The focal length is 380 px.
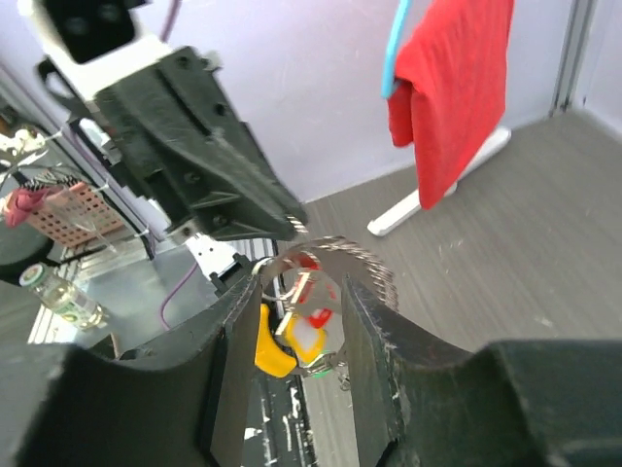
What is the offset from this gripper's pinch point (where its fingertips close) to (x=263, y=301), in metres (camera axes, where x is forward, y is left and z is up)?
(0.056, 0.020, -0.016)

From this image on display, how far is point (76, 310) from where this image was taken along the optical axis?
0.772 metres

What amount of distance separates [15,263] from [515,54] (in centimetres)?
166.6

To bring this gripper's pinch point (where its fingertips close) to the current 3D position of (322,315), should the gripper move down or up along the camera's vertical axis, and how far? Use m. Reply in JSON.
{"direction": "down", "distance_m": 0.025}

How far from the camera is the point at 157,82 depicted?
199mm

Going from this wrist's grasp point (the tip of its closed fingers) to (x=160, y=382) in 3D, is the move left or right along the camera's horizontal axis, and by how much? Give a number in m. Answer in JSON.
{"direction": "left", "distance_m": 0.016}

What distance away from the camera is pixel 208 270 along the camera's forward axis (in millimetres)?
587

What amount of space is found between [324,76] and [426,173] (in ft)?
1.112

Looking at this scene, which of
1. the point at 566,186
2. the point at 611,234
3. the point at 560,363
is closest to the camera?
the point at 560,363

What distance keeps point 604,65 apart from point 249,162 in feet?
2.849

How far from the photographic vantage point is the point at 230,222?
0.230m

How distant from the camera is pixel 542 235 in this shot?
0.644 meters

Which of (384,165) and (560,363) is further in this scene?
(384,165)

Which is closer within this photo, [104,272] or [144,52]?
[144,52]

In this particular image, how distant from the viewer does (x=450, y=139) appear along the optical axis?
1.727ft

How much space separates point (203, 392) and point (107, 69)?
20.9cm

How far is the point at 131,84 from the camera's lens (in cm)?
19.3

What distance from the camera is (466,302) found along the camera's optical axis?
23.96 inches

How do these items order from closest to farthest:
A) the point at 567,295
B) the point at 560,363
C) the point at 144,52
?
the point at 560,363 < the point at 144,52 < the point at 567,295

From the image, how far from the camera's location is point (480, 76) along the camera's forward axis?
53.5cm

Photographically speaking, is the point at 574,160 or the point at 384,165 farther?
the point at 384,165

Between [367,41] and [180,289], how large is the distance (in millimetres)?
622

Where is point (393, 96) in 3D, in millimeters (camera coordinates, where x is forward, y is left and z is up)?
(451, -103, 167)

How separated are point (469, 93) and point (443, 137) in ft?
0.287

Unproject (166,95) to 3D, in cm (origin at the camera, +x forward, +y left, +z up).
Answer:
(19.9, 7.3, 7.4)

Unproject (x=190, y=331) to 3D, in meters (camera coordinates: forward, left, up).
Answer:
(0.089, 0.027, -0.022)

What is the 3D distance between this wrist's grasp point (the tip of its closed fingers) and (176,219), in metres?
0.120
